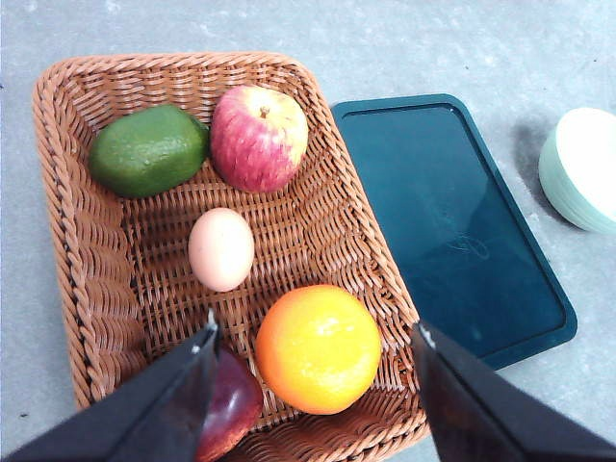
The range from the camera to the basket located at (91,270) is 9.9 inches.
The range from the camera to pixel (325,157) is 13.1 inches.
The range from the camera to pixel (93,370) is 8.7 inches.
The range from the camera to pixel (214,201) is 13.4 inches.
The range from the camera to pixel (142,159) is 11.2 inches.
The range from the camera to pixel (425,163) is 17.0 inches.
